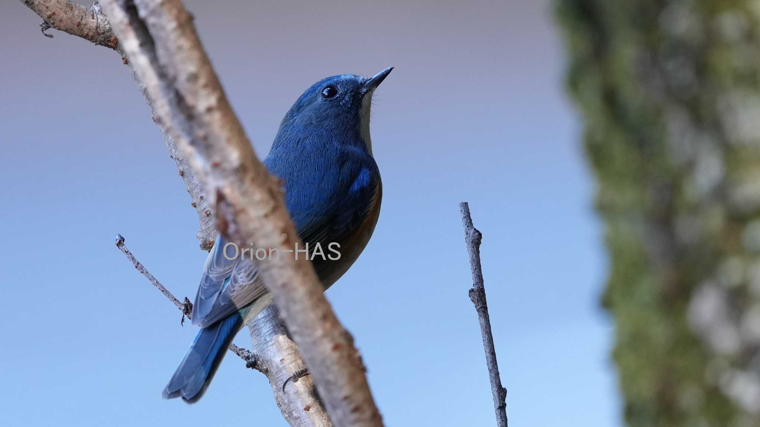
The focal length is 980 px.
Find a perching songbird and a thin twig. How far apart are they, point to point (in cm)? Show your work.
Perching songbird: pixel (314, 208), depth ~ 33.9 cm
Thin twig: pixel (183, 305), depth ~ 32.3 cm
Offset across the image ~ 5.3 cm
Depth offset = 33.9 - 32.3 = 1.6 cm
Distance = sqrt(offset across the image**2 + depth offset**2) = sqrt(5.3**2 + 1.6**2) = 5.5 cm
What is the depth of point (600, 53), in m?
0.171
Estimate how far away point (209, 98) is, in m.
0.189
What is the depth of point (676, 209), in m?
0.170
